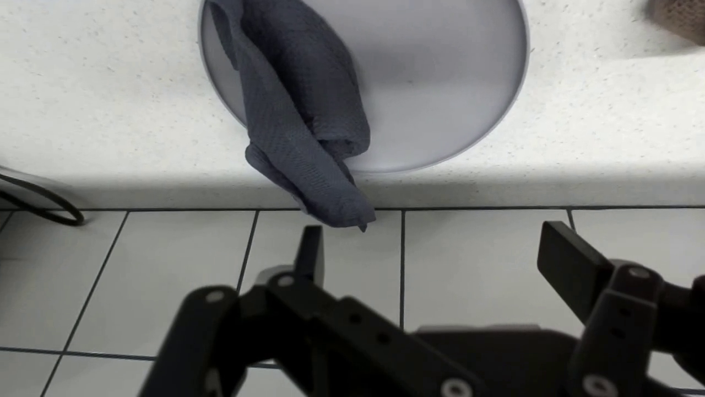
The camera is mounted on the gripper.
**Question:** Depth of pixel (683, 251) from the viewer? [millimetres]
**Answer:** 452 mm.

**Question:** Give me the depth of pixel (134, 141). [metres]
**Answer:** 0.461 m.

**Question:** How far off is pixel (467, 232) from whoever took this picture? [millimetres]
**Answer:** 501 mm.

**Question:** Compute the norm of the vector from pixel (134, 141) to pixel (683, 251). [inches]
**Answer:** 25.0 in.

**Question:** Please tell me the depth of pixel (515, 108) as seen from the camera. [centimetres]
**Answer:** 37.2 cm.

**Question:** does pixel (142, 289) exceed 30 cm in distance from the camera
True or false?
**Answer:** True.

